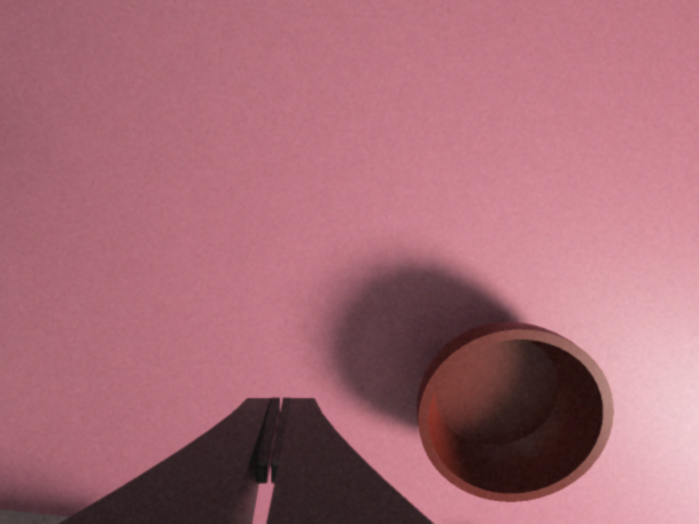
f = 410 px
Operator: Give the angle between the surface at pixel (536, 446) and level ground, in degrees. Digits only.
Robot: 60
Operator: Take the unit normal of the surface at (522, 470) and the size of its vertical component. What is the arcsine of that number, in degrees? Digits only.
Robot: 15
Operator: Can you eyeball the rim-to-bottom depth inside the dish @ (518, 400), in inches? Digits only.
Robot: 0.8
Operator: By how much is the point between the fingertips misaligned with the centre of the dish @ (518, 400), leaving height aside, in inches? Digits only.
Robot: 3.6
